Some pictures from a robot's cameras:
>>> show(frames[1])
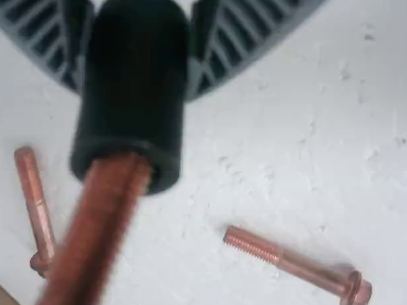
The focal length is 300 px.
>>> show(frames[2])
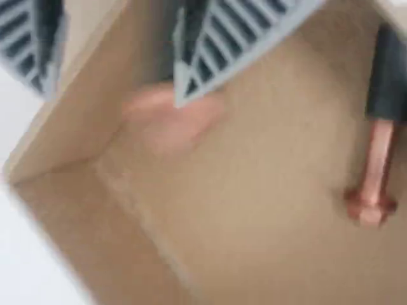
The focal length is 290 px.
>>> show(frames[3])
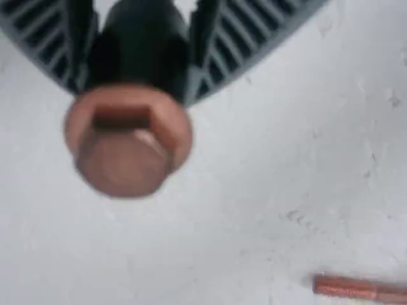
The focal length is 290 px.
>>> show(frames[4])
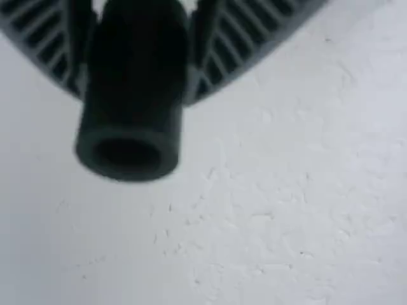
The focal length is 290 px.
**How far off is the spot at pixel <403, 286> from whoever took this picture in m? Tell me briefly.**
Depth: 0.247 m.

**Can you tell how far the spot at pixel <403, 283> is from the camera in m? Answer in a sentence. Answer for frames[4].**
The depth is 0.248 m.

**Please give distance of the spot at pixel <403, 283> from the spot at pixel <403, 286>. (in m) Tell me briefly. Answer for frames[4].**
Approximately 0.003 m.

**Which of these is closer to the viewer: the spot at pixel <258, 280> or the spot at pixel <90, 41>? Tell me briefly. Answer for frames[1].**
The spot at pixel <90, 41>, it seems.

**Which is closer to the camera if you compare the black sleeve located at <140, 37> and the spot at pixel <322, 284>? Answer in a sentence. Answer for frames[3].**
That's the black sleeve located at <140, 37>.

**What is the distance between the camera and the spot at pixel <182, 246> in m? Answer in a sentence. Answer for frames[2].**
It's roughly 0.167 m from the lens.

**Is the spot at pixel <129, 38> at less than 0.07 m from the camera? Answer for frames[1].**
no

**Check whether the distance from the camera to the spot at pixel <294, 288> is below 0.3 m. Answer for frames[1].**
yes

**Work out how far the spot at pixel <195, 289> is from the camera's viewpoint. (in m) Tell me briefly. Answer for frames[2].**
Maybe 0.168 m.

